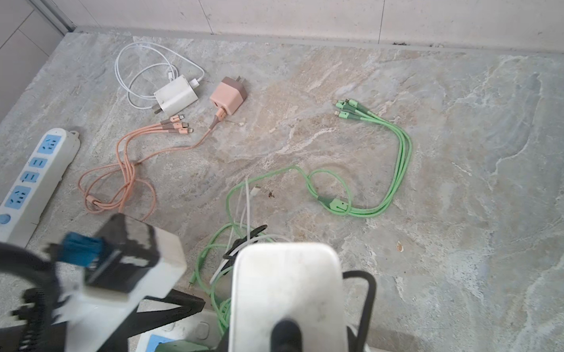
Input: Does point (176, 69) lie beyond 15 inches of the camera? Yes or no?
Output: Yes
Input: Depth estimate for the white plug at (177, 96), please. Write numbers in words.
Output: Eighteen inches
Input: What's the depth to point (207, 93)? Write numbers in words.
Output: Nineteen inches
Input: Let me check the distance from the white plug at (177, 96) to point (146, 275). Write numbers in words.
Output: Fourteen inches
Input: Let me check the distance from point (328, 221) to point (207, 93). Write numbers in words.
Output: Twelve inches
